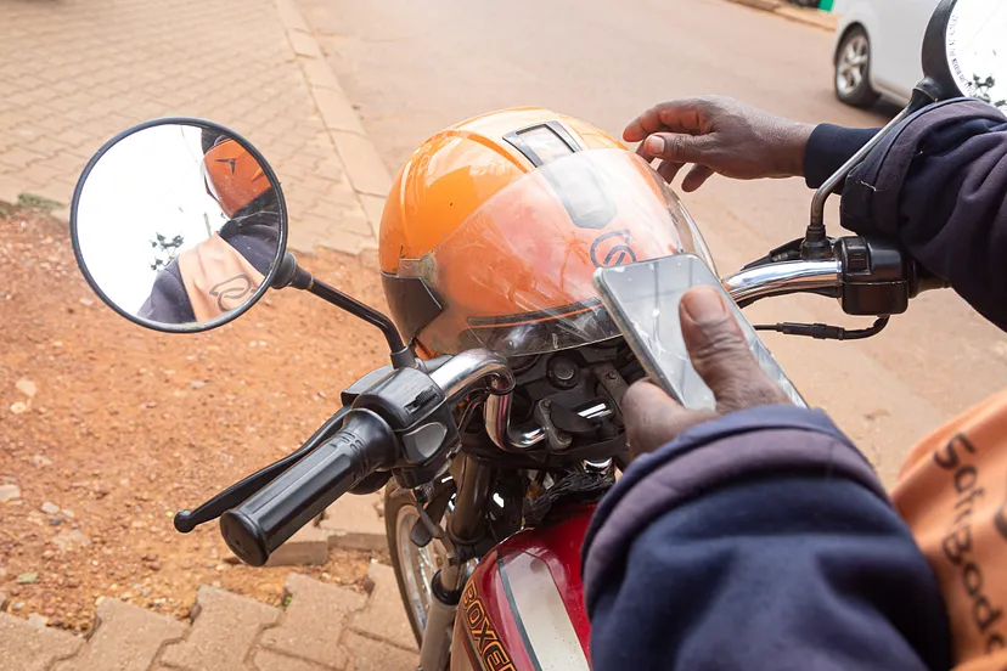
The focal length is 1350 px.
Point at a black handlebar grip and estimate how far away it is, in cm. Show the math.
Location: (308, 488)
Edge pixels: (231, 548), (387, 426)
Span in the image = sqrt((387 - 231)**2 + (548 - 426)**2) = 198 px
Real span ~ 11.2 cm
Depth = focal length * real span / span in the image = 1350 * 11.2 / 198 = 76.4 cm
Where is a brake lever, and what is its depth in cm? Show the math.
Location: (256, 479)
Edge pixels: (178, 530), (350, 409)
Span in the image = sqrt((350 - 178)**2 + (530 - 409)**2) = 210 px
Real span ~ 12.6 cm
Depth = focal length * real span / span in the image = 1350 * 12.6 / 210 = 81.0 cm
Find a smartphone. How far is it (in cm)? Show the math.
Location: (662, 325)
Edge pixels: (598, 269), (805, 405)
Span in the image = sqrt((805 - 598)**2 + (405 - 269)**2) = 248 px
Real span ~ 14.5 cm
Depth = focal length * real span / span in the image = 1350 * 14.5 / 248 = 78.9 cm
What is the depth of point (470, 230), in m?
0.957
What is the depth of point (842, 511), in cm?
65.1
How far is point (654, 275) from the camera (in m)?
0.812
